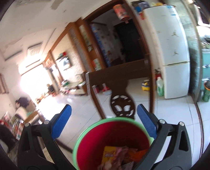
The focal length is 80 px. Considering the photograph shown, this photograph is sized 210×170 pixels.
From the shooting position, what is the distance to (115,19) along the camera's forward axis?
273.6cm

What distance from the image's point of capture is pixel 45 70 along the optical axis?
403.0 centimetres

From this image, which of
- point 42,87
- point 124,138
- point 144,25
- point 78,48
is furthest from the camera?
point 42,87

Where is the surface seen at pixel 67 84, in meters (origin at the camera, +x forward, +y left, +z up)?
(3.389, 1.715, -0.116)

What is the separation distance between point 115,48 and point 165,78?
2311mm

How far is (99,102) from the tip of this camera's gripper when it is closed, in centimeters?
42.7

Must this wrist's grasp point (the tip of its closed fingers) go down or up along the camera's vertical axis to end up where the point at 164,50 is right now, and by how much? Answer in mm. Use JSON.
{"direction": "up", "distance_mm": 453}

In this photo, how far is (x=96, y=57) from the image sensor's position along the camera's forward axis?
6.870 feet

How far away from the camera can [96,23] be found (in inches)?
82.86

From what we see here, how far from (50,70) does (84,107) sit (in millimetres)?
3632

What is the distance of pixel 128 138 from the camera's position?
245 millimetres

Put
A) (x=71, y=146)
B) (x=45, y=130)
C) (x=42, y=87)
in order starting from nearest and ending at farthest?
1. (x=45, y=130)
2. (x=71, y=146)
3. (x=42, y=87)

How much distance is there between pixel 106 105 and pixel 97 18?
2815 mm

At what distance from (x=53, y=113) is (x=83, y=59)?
83.45 inches

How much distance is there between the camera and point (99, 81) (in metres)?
0.462

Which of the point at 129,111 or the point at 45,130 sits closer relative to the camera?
the point at 45,130

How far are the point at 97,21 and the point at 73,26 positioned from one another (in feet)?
2.834

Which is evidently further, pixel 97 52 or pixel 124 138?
pixel 97 52

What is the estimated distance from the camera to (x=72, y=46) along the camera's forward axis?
2.239 metres

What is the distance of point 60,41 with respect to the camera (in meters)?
2.490

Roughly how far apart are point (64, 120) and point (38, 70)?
18.091 ft

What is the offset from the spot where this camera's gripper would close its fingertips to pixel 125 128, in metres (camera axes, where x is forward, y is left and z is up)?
(0.112, -0.072, -0.124)

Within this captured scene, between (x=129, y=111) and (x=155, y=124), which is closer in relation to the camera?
(x=155, y=124)

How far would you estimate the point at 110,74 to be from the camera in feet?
1.370

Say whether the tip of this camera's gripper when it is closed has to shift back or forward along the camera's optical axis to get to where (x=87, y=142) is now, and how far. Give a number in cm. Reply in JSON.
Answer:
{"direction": "forward", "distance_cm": 9.5}

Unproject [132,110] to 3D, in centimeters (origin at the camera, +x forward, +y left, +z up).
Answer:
(42.4, -15.7, -16.1)

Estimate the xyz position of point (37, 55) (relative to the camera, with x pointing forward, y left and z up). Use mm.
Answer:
(2829, 3337, 1318)
